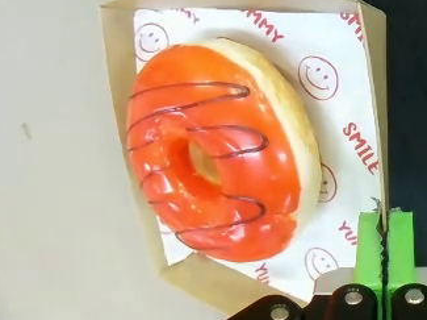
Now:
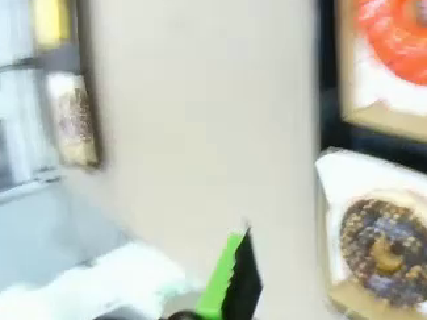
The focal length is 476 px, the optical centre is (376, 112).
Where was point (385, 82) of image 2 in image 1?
hidden
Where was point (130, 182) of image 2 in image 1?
[7, 294]
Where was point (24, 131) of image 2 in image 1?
out of view
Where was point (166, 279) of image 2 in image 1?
out of view
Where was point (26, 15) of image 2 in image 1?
out of view
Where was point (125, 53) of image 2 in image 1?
out of view
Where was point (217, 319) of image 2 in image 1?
on the gripper
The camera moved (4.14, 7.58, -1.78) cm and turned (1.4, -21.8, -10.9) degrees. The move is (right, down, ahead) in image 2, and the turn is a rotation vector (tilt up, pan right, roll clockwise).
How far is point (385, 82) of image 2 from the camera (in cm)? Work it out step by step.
Match in image 1: hidden, so can't triangulate
Depth by eye ≈ 31.4 cm
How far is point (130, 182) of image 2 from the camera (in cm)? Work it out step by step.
Match in image 1: (7, 294)
Lens distortion: too large to triangulate
Depth by eye ≈ 64.9 cm
